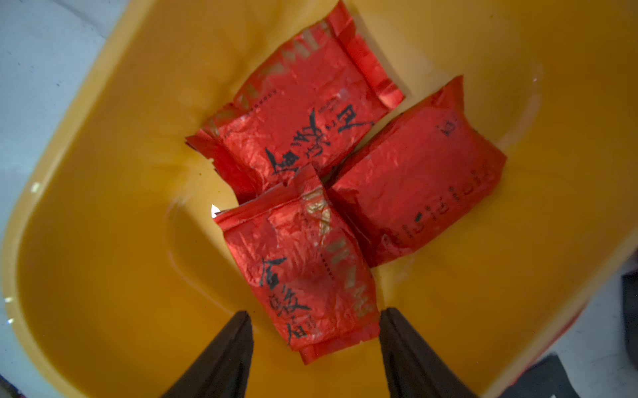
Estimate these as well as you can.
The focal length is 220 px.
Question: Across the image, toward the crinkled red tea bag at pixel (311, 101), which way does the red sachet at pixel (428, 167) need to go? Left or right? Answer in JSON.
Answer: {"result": "left"}

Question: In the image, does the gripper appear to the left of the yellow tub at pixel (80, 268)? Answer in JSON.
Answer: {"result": false}

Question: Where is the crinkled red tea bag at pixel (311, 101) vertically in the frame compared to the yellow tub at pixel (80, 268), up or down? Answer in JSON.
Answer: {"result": "up"}

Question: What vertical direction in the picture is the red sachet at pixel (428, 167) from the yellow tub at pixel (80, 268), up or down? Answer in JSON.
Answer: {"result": "up"}

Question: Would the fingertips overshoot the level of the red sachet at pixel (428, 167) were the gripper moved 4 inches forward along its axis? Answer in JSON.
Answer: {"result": true}

